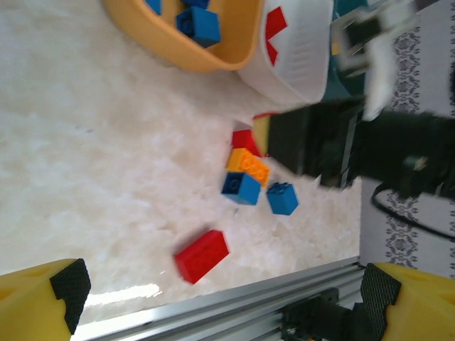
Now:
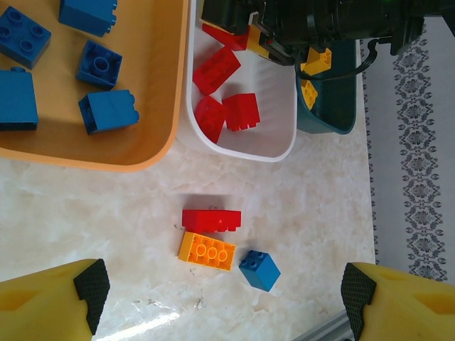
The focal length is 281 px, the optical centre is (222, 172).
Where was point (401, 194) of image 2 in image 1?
hidden
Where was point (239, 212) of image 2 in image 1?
hidden
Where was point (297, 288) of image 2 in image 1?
[303, 229]
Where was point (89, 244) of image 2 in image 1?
[168, 132]
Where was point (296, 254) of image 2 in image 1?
[306, 200]
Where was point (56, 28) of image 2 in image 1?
out of view
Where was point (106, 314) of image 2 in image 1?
[173, 194]
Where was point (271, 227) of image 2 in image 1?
hidden
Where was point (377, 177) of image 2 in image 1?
hidden
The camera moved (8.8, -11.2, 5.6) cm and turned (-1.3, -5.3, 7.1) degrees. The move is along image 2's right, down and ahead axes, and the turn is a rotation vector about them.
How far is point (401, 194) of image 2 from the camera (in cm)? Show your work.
In image 1: hidden, so can't triangulate
Depth by eye ~ 64.4 cm
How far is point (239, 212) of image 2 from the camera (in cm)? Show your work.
In image 1: hidden, so can't triangulate
Depth by eye ~ 33.5 cm
